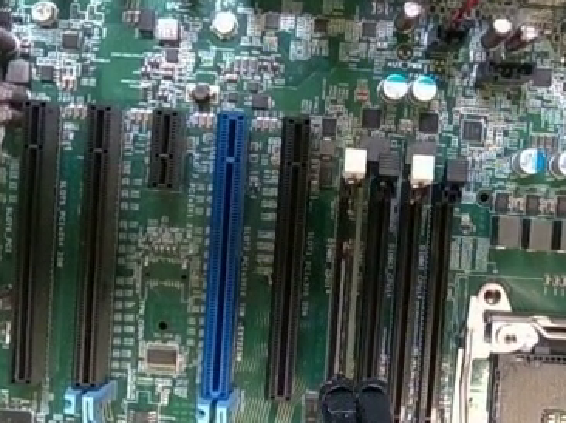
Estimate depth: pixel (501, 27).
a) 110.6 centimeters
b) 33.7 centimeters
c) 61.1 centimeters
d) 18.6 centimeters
d
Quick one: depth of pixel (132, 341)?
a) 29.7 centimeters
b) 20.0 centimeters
b
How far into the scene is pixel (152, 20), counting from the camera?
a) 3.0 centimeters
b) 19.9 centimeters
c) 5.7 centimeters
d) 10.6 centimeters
b
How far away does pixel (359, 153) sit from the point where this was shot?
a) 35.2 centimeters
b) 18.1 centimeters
b
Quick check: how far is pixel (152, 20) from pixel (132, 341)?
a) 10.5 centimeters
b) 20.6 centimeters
a
